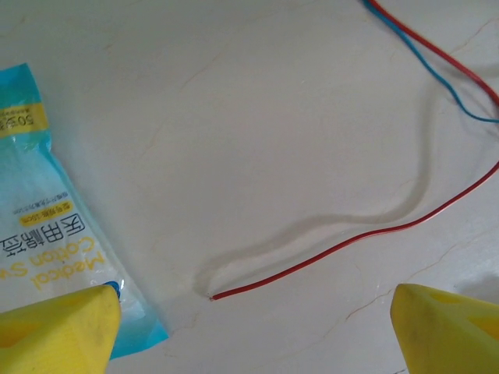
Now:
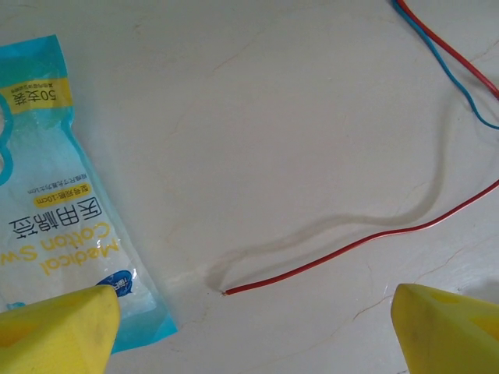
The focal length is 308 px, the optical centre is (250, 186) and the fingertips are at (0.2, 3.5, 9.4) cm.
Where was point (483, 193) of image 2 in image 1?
[473, 187]
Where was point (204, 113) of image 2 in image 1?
[179, 125]
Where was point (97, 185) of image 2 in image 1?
[78, 201]
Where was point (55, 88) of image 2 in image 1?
[31, 113]
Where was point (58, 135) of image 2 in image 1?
[36, 157]
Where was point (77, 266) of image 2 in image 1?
[65, 279]
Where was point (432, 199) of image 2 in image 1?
[419, 195]
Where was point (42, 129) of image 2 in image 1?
[21, 153]
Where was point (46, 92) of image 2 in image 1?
[23, 117]
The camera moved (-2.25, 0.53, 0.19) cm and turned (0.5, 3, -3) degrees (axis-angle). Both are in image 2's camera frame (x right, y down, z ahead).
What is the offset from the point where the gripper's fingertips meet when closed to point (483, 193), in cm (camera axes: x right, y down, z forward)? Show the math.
In image 1: (473, 187)
Lens distortion: small
Corrected for the turn = (473, 187) rotated by (-0.5, -3, 3) degrees = (449, 200)
Shift in x = 449 − 483 = -34 px
Pixels from centre = 449 − 250 = 199 px
Depth = (focal length × move right − pixels from centre × move ahead) ÷ shift = (308 × (-2.25) − 199 × 0.19) ÷ (-34) = (-693 − 37.81) ÷ (-34) = -730.81 ÷ (-34) = 21.5 cm
Right of the camera ≈ 16.5 cm
Down from the camera ≈ 0.5 cm
From the fingertips = (right, down, depth) − fingertips = (16.5, 0.5, 21.5) − (0.2, 3.5, 9.4) = (16.3, -3.0, 12.1) cm
Would the fingertips close on that exact spot? no
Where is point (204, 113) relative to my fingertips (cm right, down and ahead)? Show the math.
In image 1: (179, 125)
Lens distortion: small
Corrected for the turn = (179, 125) rotated by (-0.5, -3, 3) degrees = (165, 123)
Shift in x = 165 − 204 = -39 px
Pixels from centre = 165 − 250 = -85 px
Depth = (focal length × move right − pixels from centre × move ahead) ÷ shift = (308 × (-2.25) − (-85) × 0.19) ÷ (-39) = (-693 − (-16.15)) ÷ (-39) = -676.85 ÷ (-39) = 17.4 cm
Right of the camera = (x − centre x) × depth ÷ focal length = (204 − 250) × 17.4 ÷ 308 = -2.6 cm
Down from the camera = (y − centre y) × depth ÷ focal length = (113 − 186) × 17.4 ÷ 308 = -4.1 cm
From the fingertips = (right, down, depth) − fingertips = (-2.6, -4.1, 17.4) − (0.2, 3.5, 9.4) = (-2.8, -7.6, 8.0) cm
Would the fingertips close on that exact spot? no
